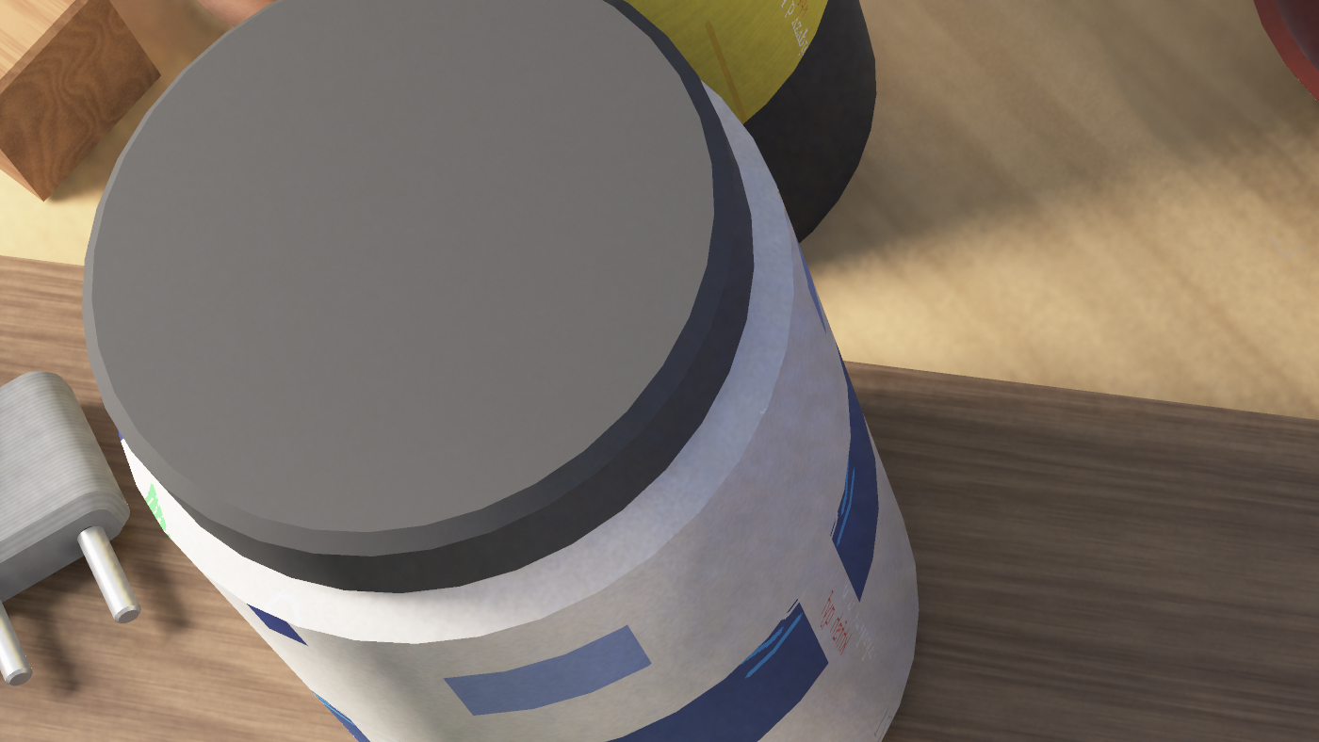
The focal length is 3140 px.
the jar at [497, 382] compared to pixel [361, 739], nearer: The jar at [497, 382]
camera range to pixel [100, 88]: 52.0 centimetres
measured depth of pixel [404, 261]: 35.3 centimetres
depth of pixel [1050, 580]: 45.7 centimetres
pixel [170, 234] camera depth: 36.1 centimetres
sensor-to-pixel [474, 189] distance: 35.5 centimetres
